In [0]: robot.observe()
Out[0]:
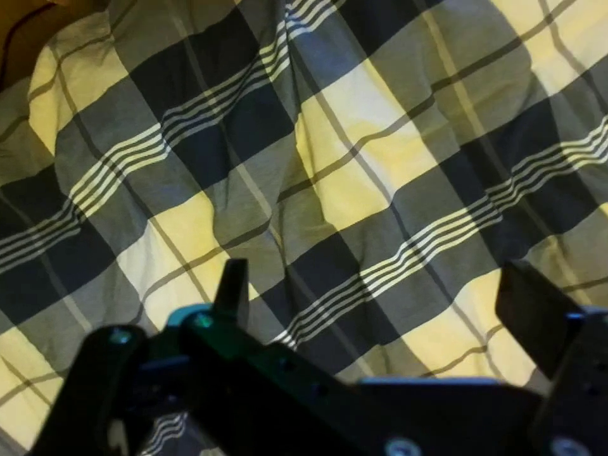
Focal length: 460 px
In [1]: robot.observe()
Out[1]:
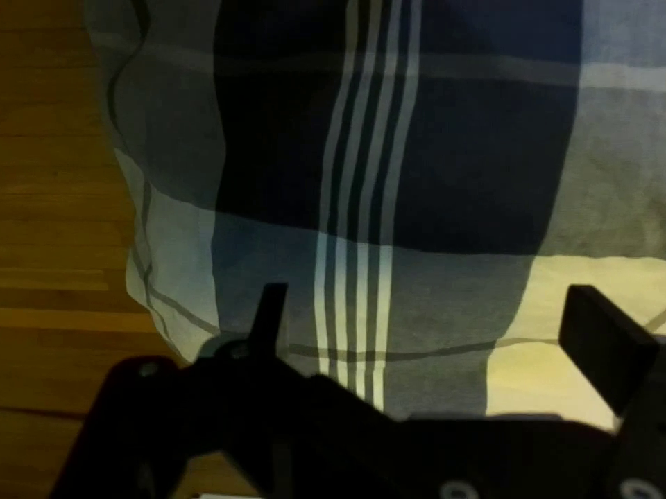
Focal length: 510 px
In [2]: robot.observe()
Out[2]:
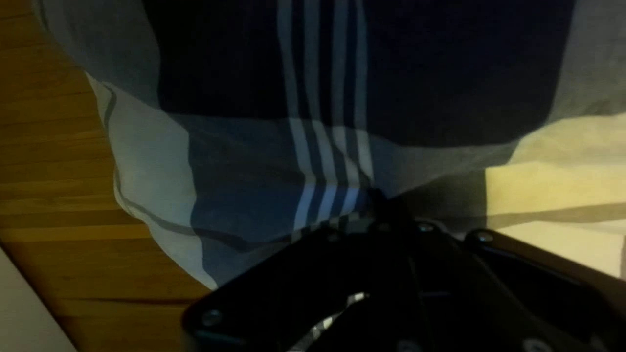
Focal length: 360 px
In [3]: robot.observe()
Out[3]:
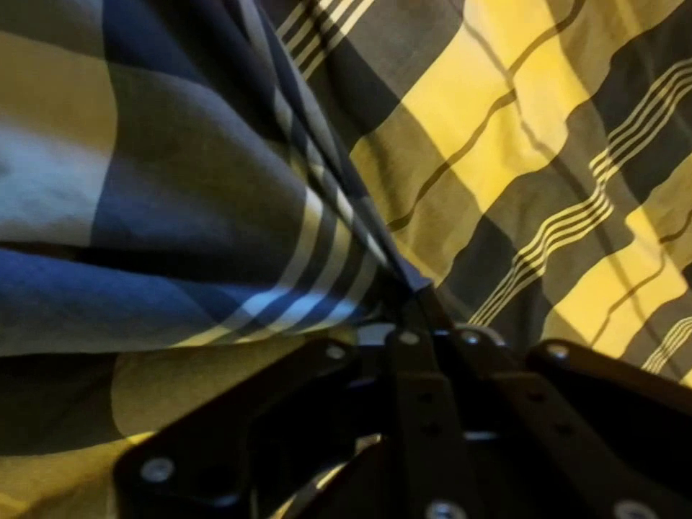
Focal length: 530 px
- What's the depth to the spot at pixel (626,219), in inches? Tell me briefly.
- Maybe 22.6 inches.
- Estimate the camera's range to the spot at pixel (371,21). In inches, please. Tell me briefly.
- It's 14.4 inches away.
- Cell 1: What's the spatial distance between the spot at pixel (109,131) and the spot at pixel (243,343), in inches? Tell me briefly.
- Estimated: 9.4 inches.
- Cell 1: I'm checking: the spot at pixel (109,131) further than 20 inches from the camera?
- no
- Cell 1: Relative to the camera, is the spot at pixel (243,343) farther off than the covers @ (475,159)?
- no
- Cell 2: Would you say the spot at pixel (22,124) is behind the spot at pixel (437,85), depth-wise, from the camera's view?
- yes
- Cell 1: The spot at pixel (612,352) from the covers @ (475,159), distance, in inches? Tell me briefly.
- Roughly 3.8 inches.
